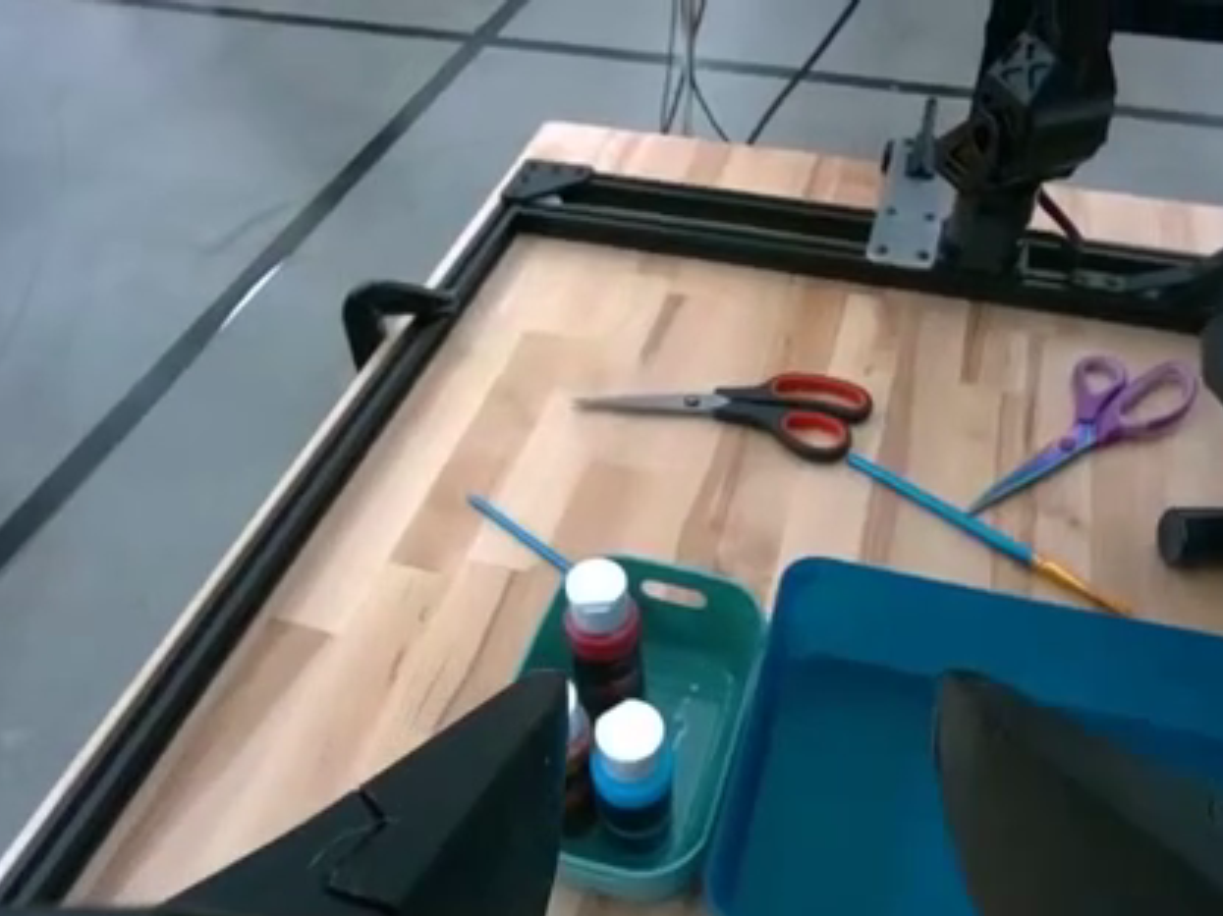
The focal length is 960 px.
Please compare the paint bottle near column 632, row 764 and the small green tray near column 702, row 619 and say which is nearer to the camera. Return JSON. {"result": "paint bottle"}
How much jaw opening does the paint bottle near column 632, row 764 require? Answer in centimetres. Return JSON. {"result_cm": 3.2}
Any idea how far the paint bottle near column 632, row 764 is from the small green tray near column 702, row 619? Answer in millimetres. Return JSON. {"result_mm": 136}
